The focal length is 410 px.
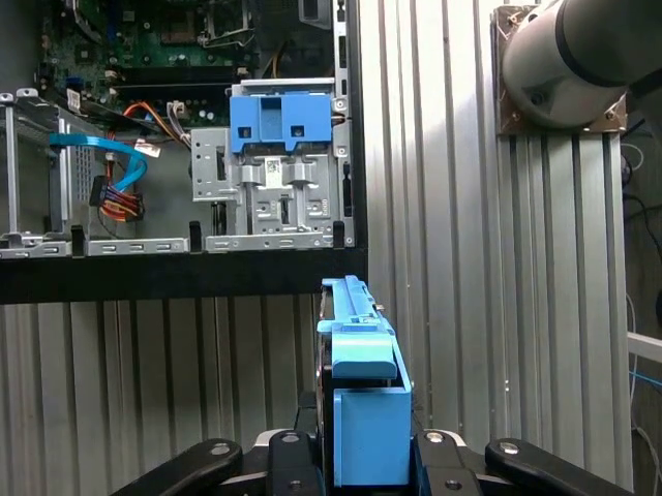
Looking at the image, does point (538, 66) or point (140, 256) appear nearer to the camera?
point (140, 256)

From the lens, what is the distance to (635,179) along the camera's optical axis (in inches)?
53.64

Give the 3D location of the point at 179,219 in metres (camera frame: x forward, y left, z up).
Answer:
(0.500, 0.182, 0.040)

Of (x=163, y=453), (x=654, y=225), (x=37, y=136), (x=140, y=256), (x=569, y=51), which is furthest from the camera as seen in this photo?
(x=654, y=225)

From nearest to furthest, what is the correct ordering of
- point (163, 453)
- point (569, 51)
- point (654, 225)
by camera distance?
point (569, 51), point (163, 453), point (654, 225)

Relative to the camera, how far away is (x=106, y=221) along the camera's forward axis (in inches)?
16.50

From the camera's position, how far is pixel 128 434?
0.497m

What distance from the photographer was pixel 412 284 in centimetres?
50.9

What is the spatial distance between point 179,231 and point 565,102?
1.553ft

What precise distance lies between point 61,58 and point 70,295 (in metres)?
0.321

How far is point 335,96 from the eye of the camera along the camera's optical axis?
33.8cm

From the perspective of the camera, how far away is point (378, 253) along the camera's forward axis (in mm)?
507

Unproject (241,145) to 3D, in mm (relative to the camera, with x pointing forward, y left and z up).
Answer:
(330, 70, 87)

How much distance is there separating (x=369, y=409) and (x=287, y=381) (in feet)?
1.372

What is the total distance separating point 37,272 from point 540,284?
533 millimetres

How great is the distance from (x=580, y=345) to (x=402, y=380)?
1.670 ft

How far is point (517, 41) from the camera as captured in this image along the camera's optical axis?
47.7 centimetres

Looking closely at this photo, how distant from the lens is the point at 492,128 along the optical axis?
51.1 centimetres

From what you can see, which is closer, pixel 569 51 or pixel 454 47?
pixel 569 51

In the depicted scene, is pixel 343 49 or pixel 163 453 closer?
pixel 343 49

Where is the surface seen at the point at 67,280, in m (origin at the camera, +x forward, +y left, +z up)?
(0.323, 0.207, -0.022)

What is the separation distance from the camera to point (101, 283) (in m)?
0.324

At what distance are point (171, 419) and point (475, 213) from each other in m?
0.453
